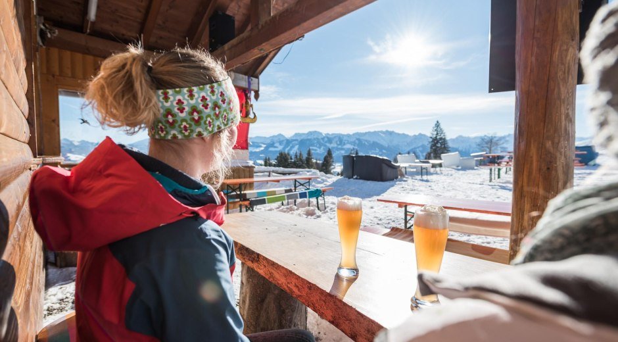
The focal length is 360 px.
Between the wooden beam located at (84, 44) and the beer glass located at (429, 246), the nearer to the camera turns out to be the beer glass.
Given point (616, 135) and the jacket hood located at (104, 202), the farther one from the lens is the jacket hood located at (104, 202).
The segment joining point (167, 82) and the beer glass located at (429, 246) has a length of 76.6 centimeters.
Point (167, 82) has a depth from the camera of 89.4 centimeters.
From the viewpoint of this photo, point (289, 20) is 258.2 centimeters away.
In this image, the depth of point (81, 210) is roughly 71.8 centimeters.
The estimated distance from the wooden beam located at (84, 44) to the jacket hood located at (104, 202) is 384.5 centimeters.
